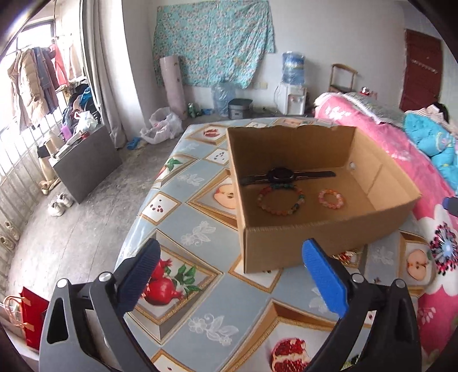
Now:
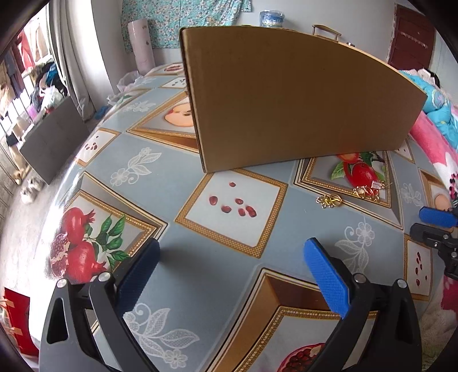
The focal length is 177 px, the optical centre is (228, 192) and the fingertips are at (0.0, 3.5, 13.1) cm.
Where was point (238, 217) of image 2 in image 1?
[261, 272]
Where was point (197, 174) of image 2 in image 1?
[238, 245]
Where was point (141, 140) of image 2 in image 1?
[199, 214]
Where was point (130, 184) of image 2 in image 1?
[196, 246]
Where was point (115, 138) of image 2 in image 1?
[178, 207]
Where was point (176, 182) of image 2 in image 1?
[227, 249]
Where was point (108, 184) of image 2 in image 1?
[179, 243]
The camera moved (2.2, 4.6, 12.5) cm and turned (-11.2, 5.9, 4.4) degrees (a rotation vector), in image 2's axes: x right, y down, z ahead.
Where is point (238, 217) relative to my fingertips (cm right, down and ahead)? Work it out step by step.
In image 1: (261, 272)
Lens distortion: too large to triangulate
Estimated depth ≈ 13.6 cm
Right of the camera = (x - centre x) * depth / focal length = (238 - 228) * 13.6 / 177 = 0.8 cm
Down from the camera = (y - centre y) * depth / focal length = (217 - 192) * 13.6 / 177 = 1.9 cm
Offset = (right, down, depth) - fingertips = (0.8, 1.9, 13.6) - (0.0, 3.5, 13.1) = (0.8, -1.6, 0.5) cm
Between the fingers? maybe
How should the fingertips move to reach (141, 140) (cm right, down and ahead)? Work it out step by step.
In image 1: (199, 214)
Lens distortion: too large to triangulate
Estimated depth ≈ 19.1 cm
Right of the camera ≈ -10.7 cm
Down from the camera ≈ -6.4 cm
Offset = (right, down, depth) - fingertips = (-10.7, -6.4, 19.1) - (0.0, 3.5, 13.1) = (-10.7, -9.9, 6.0) cm
Between the fingers? no
